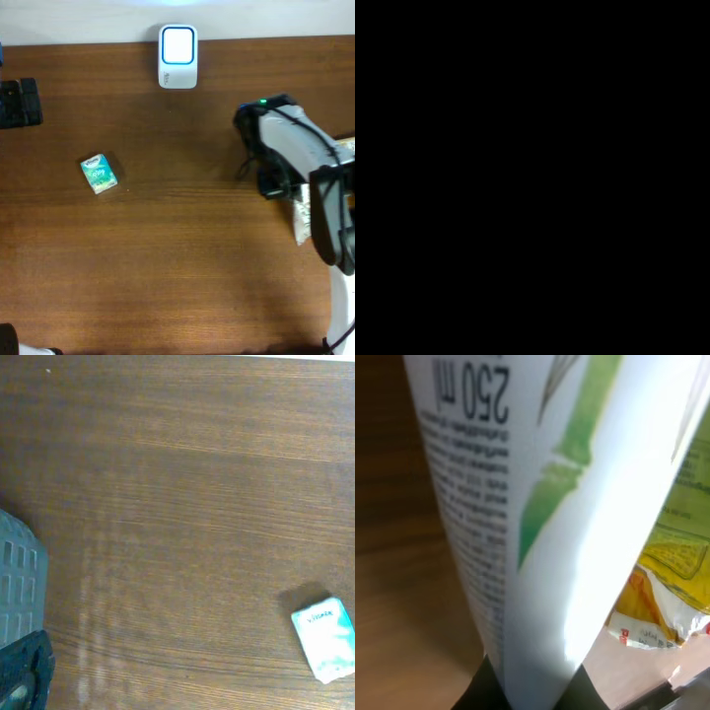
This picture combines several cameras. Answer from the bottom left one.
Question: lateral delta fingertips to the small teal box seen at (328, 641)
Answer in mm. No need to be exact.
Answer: 121 to the right

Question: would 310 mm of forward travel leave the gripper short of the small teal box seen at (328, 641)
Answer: No

